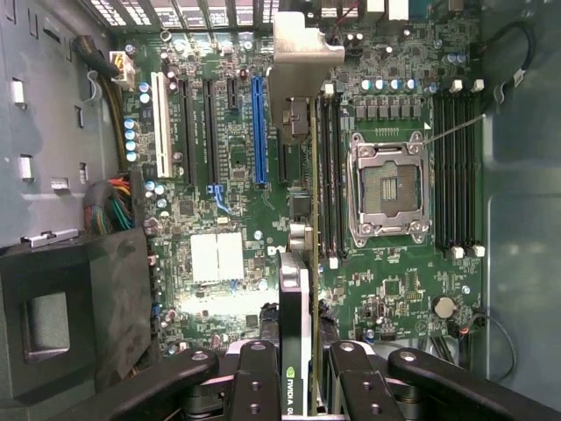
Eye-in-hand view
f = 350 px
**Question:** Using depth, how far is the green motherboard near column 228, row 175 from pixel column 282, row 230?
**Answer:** 6.8 cm

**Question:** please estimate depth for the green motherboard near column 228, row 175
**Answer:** 30.4 cm

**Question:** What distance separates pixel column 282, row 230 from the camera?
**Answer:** 31.1 cm

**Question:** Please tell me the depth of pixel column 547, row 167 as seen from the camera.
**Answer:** 25.2 cm

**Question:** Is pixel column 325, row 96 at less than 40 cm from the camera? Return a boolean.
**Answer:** True

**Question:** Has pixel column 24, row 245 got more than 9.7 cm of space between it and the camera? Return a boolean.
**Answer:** True

